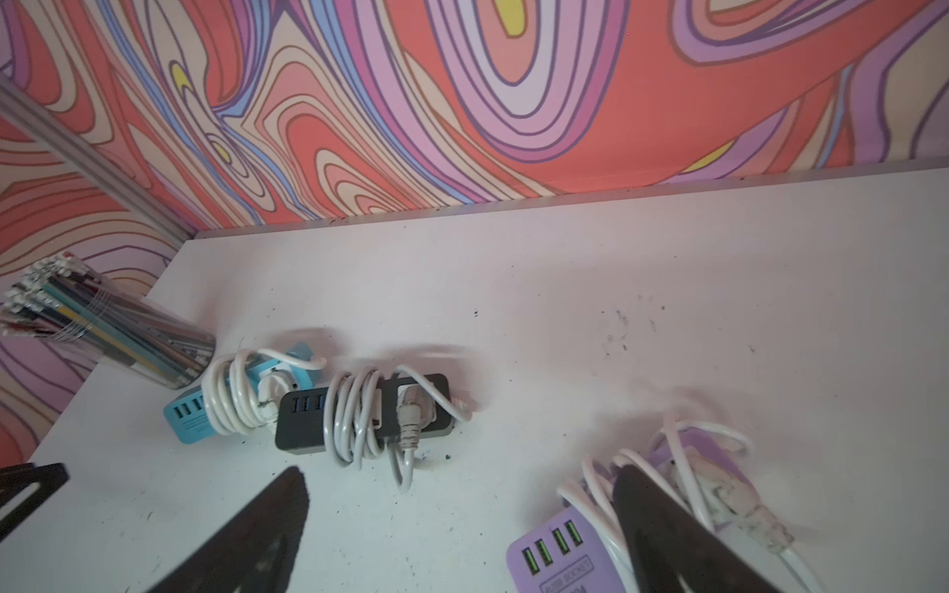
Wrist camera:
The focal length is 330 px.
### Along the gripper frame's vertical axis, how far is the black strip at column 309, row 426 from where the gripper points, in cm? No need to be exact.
Move the gripper 14 cm down.

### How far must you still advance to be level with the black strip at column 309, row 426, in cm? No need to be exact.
16 cm or so.

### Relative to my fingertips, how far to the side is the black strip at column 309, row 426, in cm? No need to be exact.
Probably 14 cm left.

